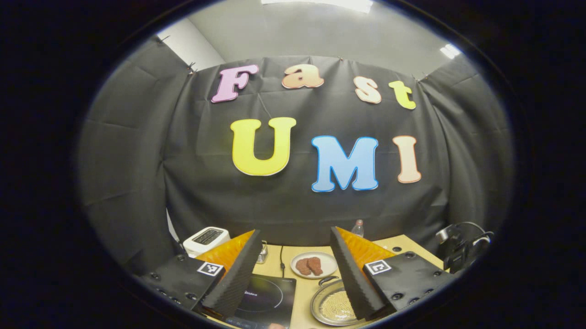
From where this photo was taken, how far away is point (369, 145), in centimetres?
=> Estimated at 68.5 cm.
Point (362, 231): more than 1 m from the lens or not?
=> No.
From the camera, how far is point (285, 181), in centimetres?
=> Roughly 70.2 cm from the viewpoint.
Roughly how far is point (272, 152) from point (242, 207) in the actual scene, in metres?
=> Roughly 0.366 m.
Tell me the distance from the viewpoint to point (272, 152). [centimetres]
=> That's 72.3 cm.
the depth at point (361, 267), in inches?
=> I'd say 2.6 in.
